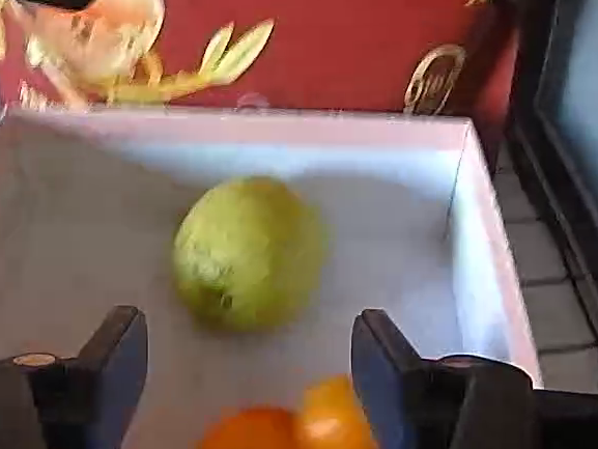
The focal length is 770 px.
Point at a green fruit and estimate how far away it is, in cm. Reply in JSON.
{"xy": [251, 242], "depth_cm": 27.5}
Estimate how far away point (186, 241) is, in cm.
28.5
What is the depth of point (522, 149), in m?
0.365
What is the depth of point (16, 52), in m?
0.358
